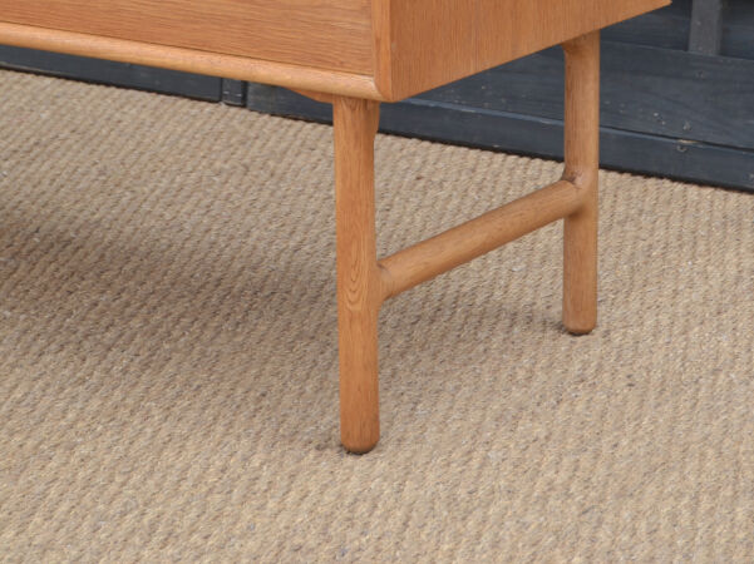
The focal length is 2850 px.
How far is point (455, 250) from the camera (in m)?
2.449
